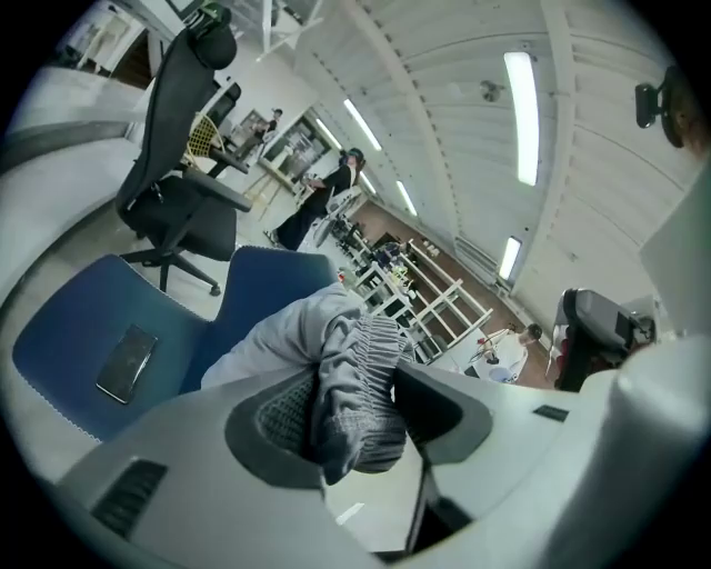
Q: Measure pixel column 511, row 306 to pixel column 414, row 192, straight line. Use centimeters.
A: 376.5cm
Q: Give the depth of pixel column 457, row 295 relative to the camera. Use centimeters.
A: 376.3cm
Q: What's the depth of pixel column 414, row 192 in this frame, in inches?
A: 161.5in
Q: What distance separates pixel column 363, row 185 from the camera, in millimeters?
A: 4600mm
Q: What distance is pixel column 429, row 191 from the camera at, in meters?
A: 3.505m
